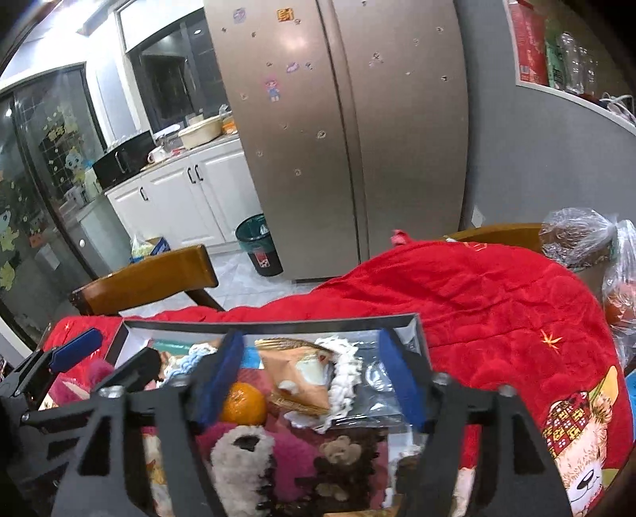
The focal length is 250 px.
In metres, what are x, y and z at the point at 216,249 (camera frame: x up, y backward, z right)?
(0.114, -1.711, -0.708)

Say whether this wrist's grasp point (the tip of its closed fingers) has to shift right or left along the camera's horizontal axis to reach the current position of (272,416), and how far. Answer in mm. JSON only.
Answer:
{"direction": "left", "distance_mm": 31}

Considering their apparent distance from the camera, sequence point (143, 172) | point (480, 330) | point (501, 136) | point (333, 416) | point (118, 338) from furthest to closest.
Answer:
1. point (143, 172)
2. point (501, 136)
3. point (118, 338)
4. point (480, 330)
5. point (333, 416)

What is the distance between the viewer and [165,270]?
0.388m

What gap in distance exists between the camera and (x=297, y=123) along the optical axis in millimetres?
772

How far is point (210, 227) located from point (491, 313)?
1684 mm

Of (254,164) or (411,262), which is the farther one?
(254,164)

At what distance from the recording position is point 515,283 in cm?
18.8

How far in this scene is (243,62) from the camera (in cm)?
60.2

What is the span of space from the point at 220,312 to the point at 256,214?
1.320 m

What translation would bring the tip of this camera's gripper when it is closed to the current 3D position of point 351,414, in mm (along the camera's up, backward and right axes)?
(-58, -3, 24)

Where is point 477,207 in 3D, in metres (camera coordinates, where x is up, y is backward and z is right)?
(0.257, -0.881, 0.732)

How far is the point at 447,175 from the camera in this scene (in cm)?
85.4

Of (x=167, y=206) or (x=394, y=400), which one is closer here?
(x=394, y=400)

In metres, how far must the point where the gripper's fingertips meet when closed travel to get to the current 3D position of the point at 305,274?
1.161

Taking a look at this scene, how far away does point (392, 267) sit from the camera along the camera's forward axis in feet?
0.741

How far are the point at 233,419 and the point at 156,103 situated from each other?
7.225 ft

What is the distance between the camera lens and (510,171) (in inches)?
23.46

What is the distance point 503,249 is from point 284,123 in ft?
2.646

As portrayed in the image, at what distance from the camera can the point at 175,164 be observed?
1.256m

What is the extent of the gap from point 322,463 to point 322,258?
3.658 ft

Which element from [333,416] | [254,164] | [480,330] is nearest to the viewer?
[333,416]

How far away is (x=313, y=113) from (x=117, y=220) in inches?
75.20

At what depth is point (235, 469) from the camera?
78mm

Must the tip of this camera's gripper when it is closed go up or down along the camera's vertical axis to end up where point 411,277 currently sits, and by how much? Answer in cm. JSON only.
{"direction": "up", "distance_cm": 2.5}

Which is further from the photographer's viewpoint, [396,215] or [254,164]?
[396,215]

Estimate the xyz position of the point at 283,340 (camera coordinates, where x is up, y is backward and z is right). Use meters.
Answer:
(-0.050, -0.157, -0.019)
